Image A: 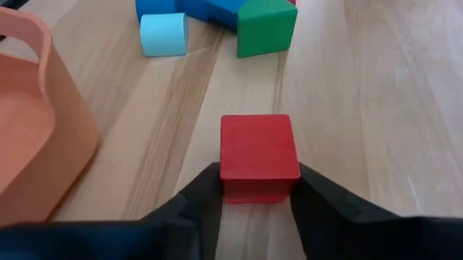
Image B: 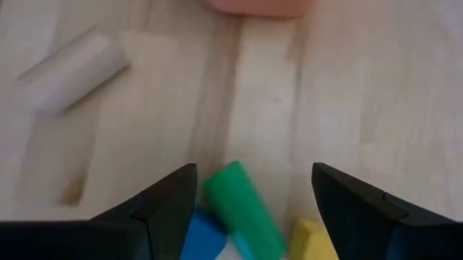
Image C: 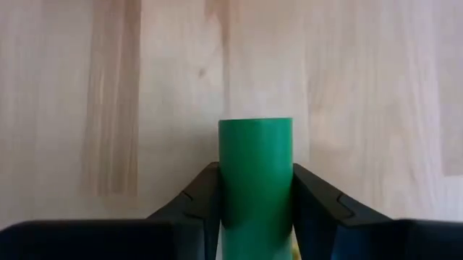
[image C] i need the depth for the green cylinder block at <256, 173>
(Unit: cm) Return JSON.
{"result_cm": 8.4}

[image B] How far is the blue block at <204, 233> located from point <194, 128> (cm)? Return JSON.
{"result_cm": 6.9}

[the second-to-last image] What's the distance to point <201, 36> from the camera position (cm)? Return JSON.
{"result_cm": 17.3}

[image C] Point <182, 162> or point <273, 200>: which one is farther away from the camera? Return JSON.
{"result": "point <182, 162>"}

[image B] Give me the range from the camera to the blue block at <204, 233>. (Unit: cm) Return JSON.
{"result_cm": 12.7}

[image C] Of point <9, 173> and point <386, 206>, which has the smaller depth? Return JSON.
{"result": "point <9, 173>"}

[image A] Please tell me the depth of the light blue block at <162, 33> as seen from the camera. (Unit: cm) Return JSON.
{"result_cm": 15.7}

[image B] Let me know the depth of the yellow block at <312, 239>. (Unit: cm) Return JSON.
{"result_cm": 14.0}

